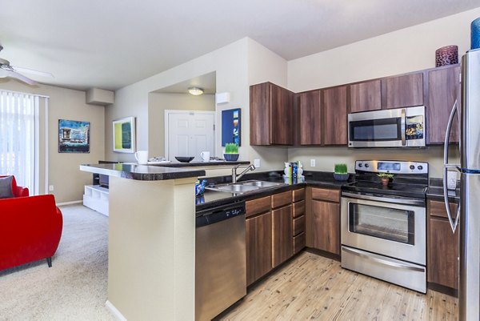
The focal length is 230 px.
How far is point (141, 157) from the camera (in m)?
2.21
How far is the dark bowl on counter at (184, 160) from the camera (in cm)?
266.6
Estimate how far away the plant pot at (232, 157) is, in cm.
293.2
